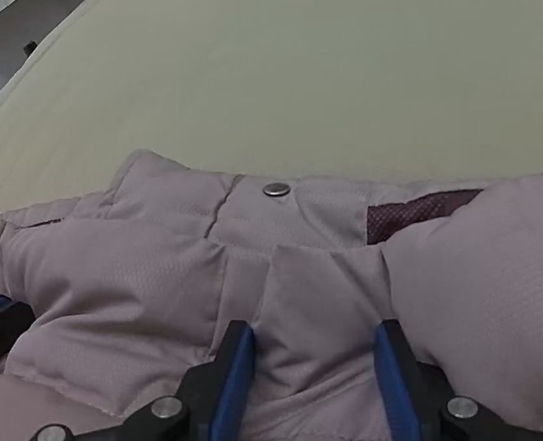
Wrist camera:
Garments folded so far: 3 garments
### between the metal snap at column 276, row 188 and the surface at column 394, row 151 which is further from camera
The surface at column 394, row 151.

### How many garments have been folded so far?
So far, 3 garments have been folded.

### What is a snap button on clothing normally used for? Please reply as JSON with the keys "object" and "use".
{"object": "snap button", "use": "fastening two pieces of fabric together"}

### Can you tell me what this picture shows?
A puffy, pale mauve-grey piece of quilted fabric, which looks like a jacket, lies on a plain light greenish surface with black and blue gripper fingers in front of it.

